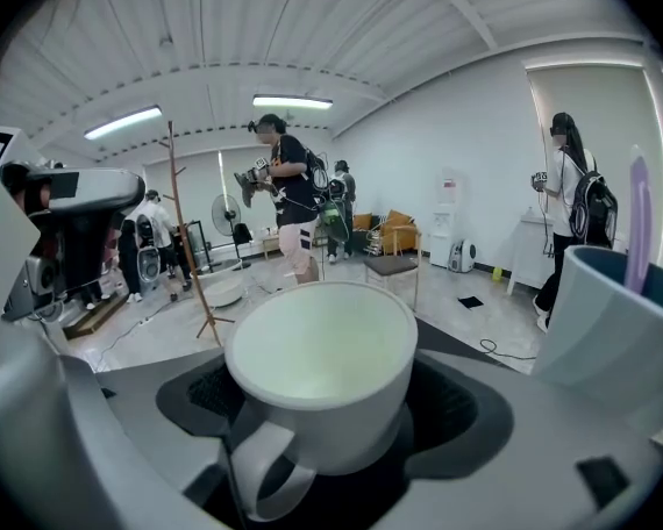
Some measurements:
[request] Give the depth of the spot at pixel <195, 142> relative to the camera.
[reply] 111.8 inches
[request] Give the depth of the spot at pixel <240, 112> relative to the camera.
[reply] 100.9 inches
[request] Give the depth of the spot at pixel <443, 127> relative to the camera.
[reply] 78.6 inches
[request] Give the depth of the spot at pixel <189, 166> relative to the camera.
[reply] 121.0 inches
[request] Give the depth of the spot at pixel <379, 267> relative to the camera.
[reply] 56.7 inches
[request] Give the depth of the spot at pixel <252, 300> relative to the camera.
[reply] 84.1 inches
